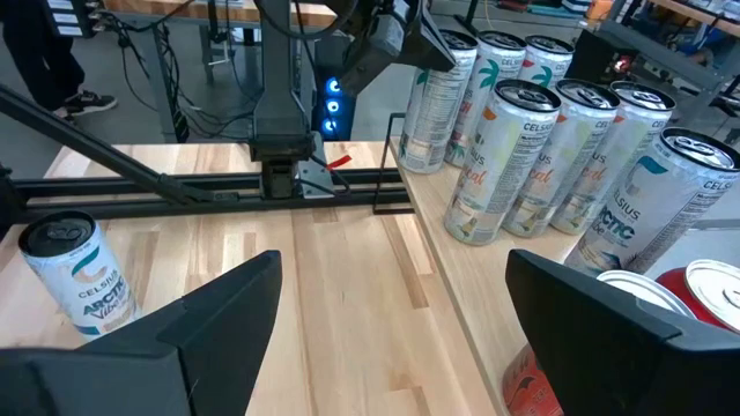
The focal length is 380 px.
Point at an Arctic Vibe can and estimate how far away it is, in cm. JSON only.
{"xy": [586, 116], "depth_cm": 30.4}
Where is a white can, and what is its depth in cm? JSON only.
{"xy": [67, 254], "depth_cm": 30.9}
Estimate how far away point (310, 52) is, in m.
1.721
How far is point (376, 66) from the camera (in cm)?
26.1
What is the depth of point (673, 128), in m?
0.283
